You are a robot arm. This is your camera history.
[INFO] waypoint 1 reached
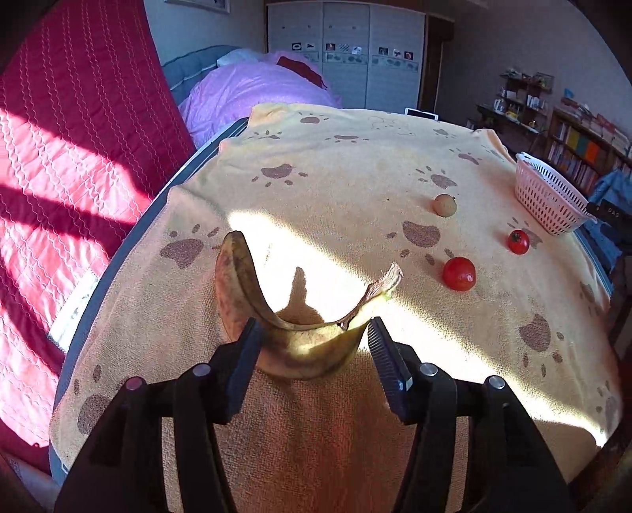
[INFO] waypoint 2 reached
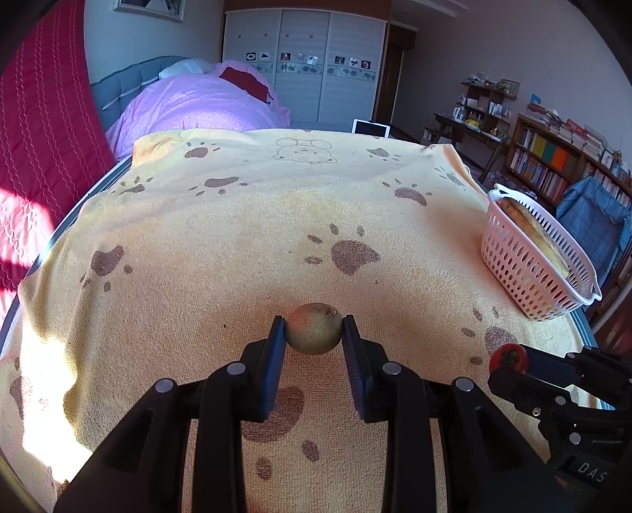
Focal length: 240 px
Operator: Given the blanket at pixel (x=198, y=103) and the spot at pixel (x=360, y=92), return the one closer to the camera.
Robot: Measured from the camera, the closer of the blanket at pixel (x=198, y=103) and the spot at pixel (x=360, y=92) is the blanket at pixel (x=198, y=103).
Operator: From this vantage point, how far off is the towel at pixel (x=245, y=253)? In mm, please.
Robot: From the viewpoint of this photo, the towel at pixel (x=245, y=253) is 196 mm away.
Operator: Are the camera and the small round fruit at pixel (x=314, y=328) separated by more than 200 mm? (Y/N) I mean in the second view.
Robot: N
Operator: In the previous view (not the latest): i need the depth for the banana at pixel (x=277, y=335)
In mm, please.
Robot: The z-distance from the camera to the banana at pixel (x=277, y=335) is 118 mm.
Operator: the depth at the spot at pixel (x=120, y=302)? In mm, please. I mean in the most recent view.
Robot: The camera is separated from the spot at pixel (x=120, y=302) by 145 mm.
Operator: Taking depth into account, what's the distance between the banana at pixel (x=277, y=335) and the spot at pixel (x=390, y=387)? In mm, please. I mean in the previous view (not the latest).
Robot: The Euclidean distance from the banana at pixel (x=277, y=335) to the spot at pixel (x=390, y=387) measures 62 mm.
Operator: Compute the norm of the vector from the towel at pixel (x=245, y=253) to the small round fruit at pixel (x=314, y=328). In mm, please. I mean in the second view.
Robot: The direct distance between the towel at pixel (x=245, y=253) and the small round fruit at pixel (x=314, y=328) works out to 111 mm.
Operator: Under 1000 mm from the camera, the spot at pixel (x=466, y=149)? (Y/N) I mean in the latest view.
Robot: N
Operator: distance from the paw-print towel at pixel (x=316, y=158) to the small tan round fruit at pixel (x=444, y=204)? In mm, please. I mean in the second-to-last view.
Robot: The paw-print towel at pixel (x=316, y=158) and the small tan round fruit at pixel (x=444, y=204) are 187 mm apart.
